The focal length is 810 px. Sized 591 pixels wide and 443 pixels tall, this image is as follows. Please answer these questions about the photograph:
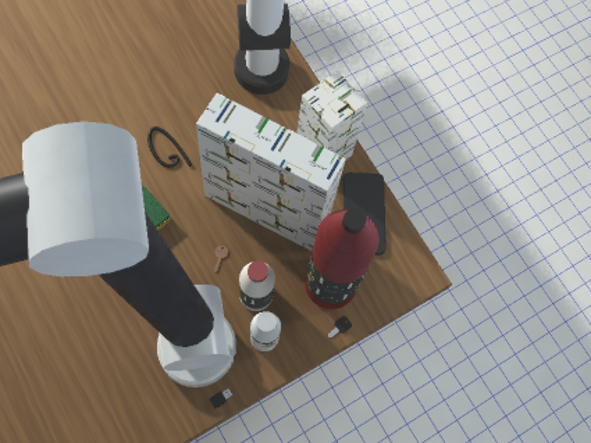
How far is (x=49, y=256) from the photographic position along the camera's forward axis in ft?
2.093

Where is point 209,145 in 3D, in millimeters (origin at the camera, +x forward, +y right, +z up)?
(1184, -124, 111)

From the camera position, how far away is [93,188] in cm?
63.4

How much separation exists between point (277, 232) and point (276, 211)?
0.091m

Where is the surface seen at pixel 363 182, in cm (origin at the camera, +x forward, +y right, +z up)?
(141.0, 11.9, 6.8)

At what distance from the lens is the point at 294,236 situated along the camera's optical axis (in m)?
1.349

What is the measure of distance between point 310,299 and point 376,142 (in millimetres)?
876

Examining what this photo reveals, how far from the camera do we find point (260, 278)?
1.205 m

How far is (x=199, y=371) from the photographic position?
125.8cm

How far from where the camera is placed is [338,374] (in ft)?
6.282

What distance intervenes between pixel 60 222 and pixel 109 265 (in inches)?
2.96

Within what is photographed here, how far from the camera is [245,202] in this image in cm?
131.9

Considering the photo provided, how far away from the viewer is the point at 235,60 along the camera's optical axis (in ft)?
4.752
